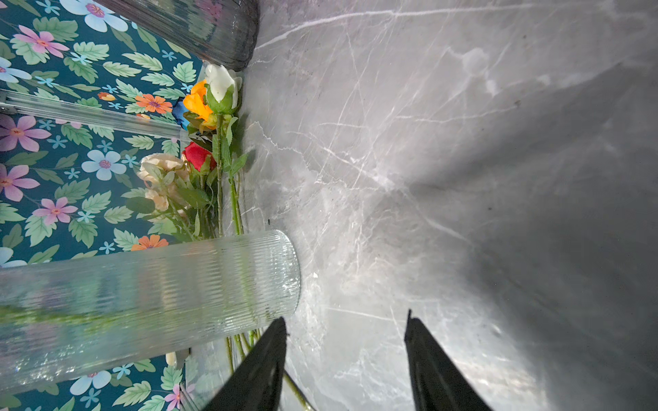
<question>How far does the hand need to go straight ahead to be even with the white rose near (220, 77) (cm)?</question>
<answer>Around 29.2cm forward.</answer>
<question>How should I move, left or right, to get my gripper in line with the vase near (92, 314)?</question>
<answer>Hmm, left.</answer>
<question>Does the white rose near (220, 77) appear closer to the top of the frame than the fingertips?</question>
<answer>Yes.</answer>
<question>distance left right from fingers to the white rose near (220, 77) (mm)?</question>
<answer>Roughly 166mm left.</answer>
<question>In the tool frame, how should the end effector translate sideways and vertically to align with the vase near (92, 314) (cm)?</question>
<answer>Shift 15.7cm left and 3.9cm down.</answer>
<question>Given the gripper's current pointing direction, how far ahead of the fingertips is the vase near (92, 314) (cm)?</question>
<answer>I'd say 3.9cm.</answer>
